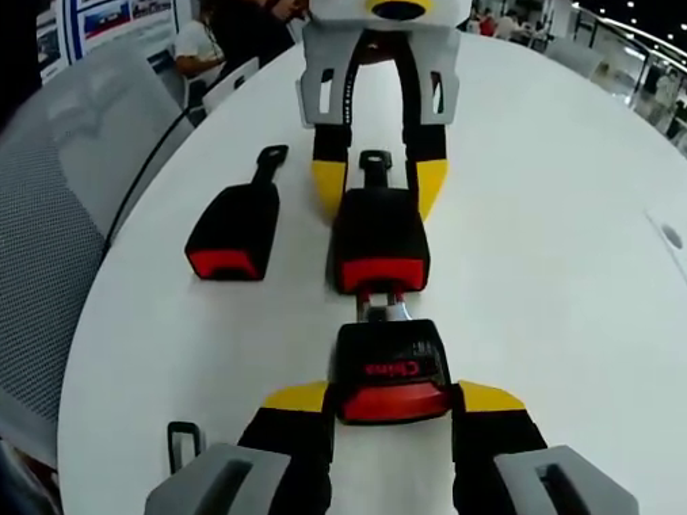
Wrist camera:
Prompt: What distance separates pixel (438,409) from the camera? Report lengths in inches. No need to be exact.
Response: Looks like 4 inches.

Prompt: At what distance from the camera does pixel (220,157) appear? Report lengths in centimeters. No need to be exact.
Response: Looks like 27 centimeters.

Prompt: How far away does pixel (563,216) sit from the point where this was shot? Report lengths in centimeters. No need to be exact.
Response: Maybe 20 centimeters.

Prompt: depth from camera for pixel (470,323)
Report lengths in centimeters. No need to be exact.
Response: Depth: 15 centimeters.

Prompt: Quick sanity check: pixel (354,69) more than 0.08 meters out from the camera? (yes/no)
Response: Yes.

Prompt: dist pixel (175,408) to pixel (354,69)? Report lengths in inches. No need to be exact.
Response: approx 9 inches

